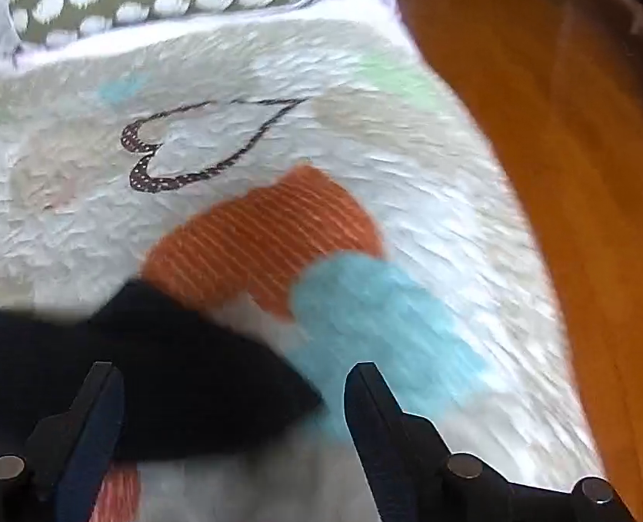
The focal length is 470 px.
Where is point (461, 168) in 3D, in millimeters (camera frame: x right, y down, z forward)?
(97, -61, 311)

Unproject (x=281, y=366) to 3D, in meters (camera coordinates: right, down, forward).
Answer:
(-0.016, 0.043, 0.189)

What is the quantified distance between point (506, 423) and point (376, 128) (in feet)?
0.66

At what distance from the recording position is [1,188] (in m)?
0.30

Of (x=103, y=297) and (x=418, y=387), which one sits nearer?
(x=418, y=387)

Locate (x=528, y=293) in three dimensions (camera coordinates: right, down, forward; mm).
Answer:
(125, 19, 265)

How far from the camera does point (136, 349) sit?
179mm

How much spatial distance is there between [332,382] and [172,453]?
0.226ft

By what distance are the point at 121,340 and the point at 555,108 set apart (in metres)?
1.52

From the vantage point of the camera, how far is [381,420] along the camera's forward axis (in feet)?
0.31

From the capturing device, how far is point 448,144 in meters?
0.33

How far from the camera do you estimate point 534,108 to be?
4.377 feet

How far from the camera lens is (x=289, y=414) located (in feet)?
0.58

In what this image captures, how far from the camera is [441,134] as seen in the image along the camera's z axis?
334mm

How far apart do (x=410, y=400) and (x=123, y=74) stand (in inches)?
15.19

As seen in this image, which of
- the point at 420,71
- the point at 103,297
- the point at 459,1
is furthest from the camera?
the point at 459,1

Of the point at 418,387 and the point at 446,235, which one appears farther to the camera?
the point at 446,235

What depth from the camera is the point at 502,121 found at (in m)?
1.29

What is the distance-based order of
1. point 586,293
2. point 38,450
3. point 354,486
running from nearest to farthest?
point 38,450, point 354,486, point 586,293

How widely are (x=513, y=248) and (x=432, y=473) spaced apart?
9.32 inches

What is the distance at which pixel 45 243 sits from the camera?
0.825 ft

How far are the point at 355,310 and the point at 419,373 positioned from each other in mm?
39

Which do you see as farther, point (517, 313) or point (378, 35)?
point (378, 35)
